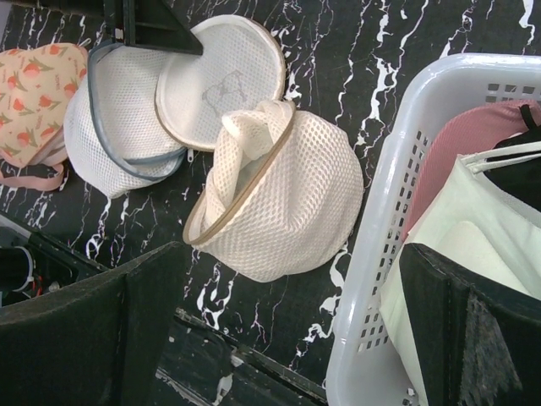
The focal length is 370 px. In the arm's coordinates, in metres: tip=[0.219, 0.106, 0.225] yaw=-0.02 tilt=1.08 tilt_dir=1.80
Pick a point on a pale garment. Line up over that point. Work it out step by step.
Pale garment: at (478, 245)
Spot straight below the gripper: (363, 253)
Gap right in the image: about 0.071 m
Gap up in the image: about 0.003 m
Image right, in the arm's axes = (cos(yaw), sin(yaw)) = (cos(-0.02), sin(-0.02)) = (1.000, -0.020)
Image up, in the arm's axes = (-sin(yaw), cos(yaw)) = (0.020, 1.000)
Move = gap right * image right + gap up * image up = 0.071 * (1.000, -0.020) + 0.003 * (0.020, 1.000) = (0.071, 0.002) m
New position = tip + move = (0.219, 0.106) + (0.071, 0.002) = (0.290, 0.108) m
Distance to move = sqrt(0.071^2 + 0.002^2) = 0.071 m
Lined up to begin with (within 0.02 m)? 0.071 >= 0.02, so no
